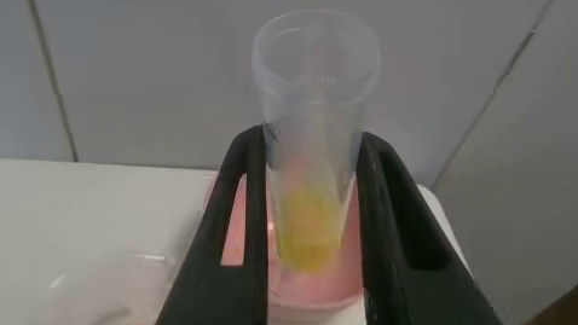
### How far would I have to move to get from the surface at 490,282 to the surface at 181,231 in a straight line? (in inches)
Close to 21.8 inches.

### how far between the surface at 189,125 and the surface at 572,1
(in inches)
Somewhere around 13.5 inches.

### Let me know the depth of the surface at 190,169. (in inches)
16.1 inches or so.

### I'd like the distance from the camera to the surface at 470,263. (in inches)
Depth: 24.2 inches.

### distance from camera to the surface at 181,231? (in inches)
Around 13.9 inches.

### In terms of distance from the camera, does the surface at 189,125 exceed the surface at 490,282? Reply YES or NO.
NO

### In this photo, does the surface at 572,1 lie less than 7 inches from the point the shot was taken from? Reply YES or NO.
NO

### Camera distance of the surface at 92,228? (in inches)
Looks like 13.3 inches.

